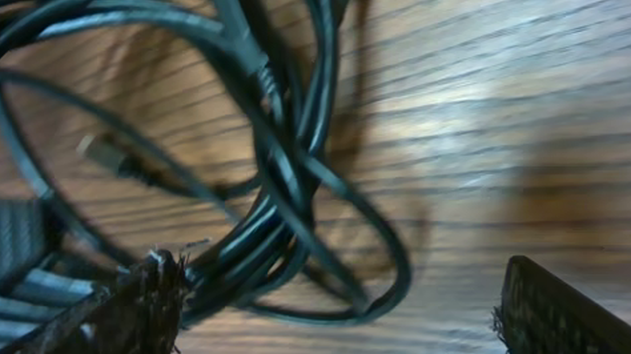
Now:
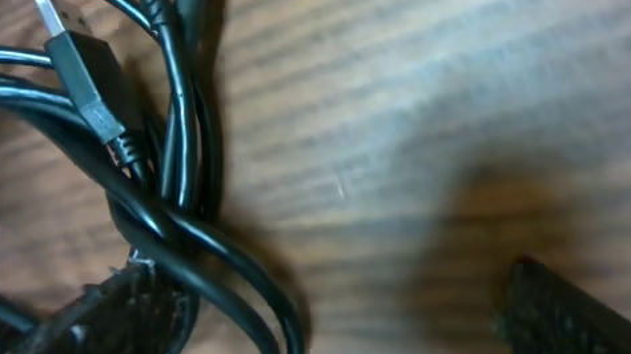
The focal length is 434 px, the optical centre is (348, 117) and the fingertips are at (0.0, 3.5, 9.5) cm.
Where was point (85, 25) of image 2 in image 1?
out of view
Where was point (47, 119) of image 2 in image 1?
[205, 44]
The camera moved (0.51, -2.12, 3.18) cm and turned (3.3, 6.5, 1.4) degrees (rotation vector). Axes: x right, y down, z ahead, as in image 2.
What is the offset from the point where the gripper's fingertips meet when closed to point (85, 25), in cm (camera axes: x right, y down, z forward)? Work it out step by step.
Same point in image 1: out of view, so can't triangulate
Estimated depth ≈ 11.6 cm
Right of the camera = (x - centre x) * depth / focal length = (85 - 348) * 11.6 / 434 = -7.0 cm
Down from the camera = (y - centre y) * depth / focal length = (25 - 117) * 11.6 / 434 = -2.5 cm
From the fingertips = (right, down, depth) - fingertips = (-7.0, -2.5, 11.6) - (0.0, 3.5, 9.5) = (-7.0, -6.0, 2.1) cm
Between the fingers? no
